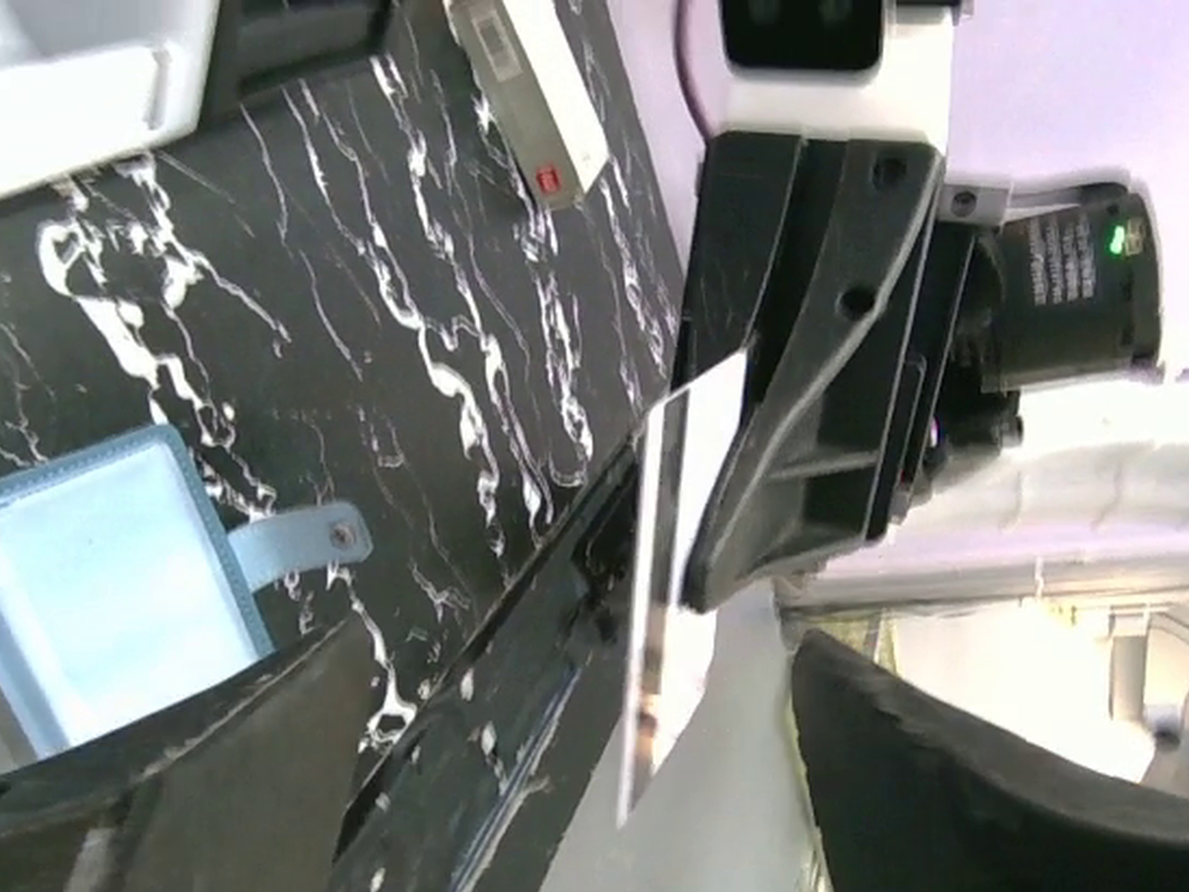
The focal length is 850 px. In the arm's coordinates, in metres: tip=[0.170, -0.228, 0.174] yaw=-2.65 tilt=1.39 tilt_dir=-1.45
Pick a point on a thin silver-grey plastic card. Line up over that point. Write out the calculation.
Thin silver-grey plastic card: pixel (656, 628)
Where the gripper would land: (43, 674)
Error right in the image: about 0.015 m
Error up in the image: about 0.003 m
Image right, in the arm's axes = (cos(yaw), sin(yaw)) = (cos(-2.65), sin(-2.65)) = (-0.882, -0.472)
Image up, in the arm's axes = (-sin(yaw), cos(yaw)) = (0.472, -0.882)
Move = error right * image right + error up * image up = 0.015 * (-0.882, -0.472) + 0.003 * (0.472, -0.882) = (-0.012, -0.010) m
Target = tip + move = (0.170, -0.228) + (-0.012, -0.010) = (0.158, -0.238) m
Distance to move = sqrt((-0.012)^2 + (-0.010)^2) = 0.016 m
Lined up already (within 0.02 m)? 0.016 < 0.02, so yes
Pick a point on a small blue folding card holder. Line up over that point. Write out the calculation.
Small blue folding card holder: pixel (72, 600)
Where the gripper would land: (43, 674)
Error right in the image: about 0.004 m
Error up in the image: about 0.020 m
Image right, in the arm's axes = (cos(yaw), sin(yaw)) = (cos(-2.65), sin(-2.65)) = (-0.882, -0.472)
Image up, in the arm's axes = (-sin(yaw), cos(yaw)) = (0.472, -0.882)
Move = error right * image right + error up * image up = 0.004 * (-0.882, -0.472) + 0.020 * (0.472, -0.882) = (0.006, -0.020) m
Target = tip + move = (0.170, -0.228) + (0.006, -0.020) = (0.176, -0.248) m
Distance to move = sqrt(0.006^2 + (-0.020)^2) = 0.021 m
Lined up already (within 0.02 m)? 0.021 >= 0.02, so no
